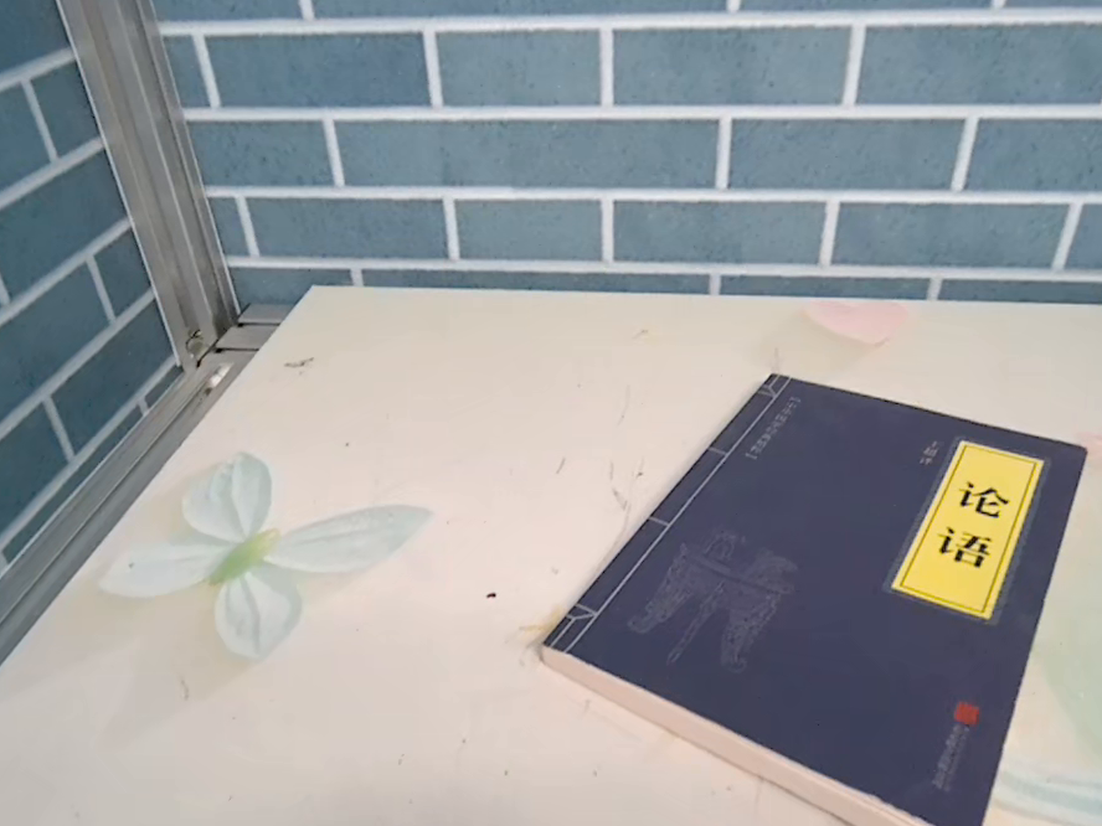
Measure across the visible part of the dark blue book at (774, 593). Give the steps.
Real span: about 12.9 cm
Edges: (620, 550), (1025, 664)
Apparent span = sqrt((1025 - 620)^2 + (664 - 550)^2) = 421 px
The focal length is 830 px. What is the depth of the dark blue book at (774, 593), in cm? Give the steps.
Depth = focal length * real span / apparent span = 830 * 12.9 / 421 = 25.4 cm
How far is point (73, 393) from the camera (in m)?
0.42
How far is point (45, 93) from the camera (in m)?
0.40
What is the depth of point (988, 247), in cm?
45.8
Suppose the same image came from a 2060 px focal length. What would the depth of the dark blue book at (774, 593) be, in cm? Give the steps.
Depth = focal length * real span / apparent span = 2060 * 12.9 / 421 = 63.1 cm
